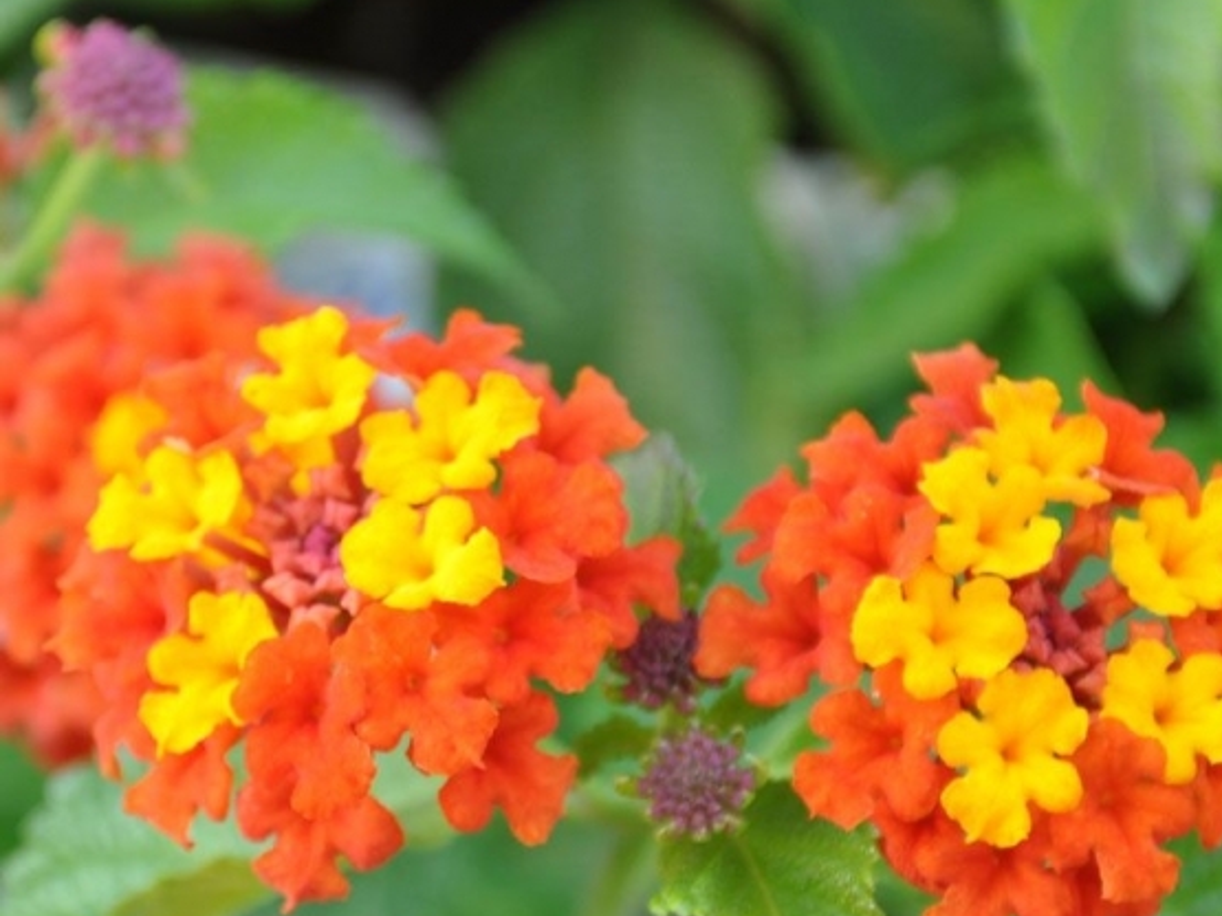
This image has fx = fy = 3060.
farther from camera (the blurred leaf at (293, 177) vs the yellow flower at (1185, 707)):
the blurred leaf
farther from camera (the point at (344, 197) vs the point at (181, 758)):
the point at (344, 197)
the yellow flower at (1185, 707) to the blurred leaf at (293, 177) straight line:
10.7 cm
